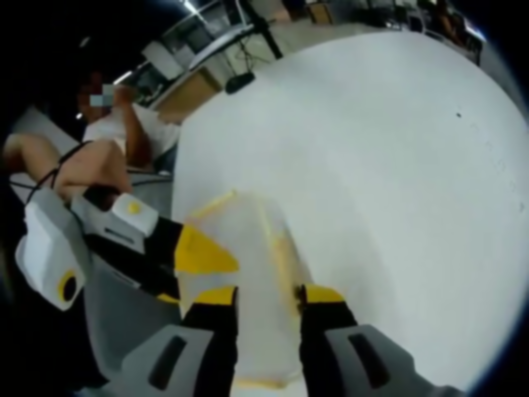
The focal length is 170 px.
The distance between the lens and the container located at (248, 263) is 20.7 centimeters.
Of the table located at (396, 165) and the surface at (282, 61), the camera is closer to the table located at (396, 165).
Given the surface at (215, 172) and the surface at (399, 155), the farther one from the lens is the surface at (215, 172).
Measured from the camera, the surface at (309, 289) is 9.6 centimeters away.
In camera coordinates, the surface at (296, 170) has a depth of 23.0 centimeters.
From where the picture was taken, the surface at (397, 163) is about 17.0 centimeters away.
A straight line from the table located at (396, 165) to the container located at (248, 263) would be 22.5 centimeters long.
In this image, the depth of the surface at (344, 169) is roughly 20.1 centimeters.
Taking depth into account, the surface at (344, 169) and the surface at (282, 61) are 45.8 centimeters apart.
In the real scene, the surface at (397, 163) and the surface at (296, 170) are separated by 13.8 centimeters, point to point.
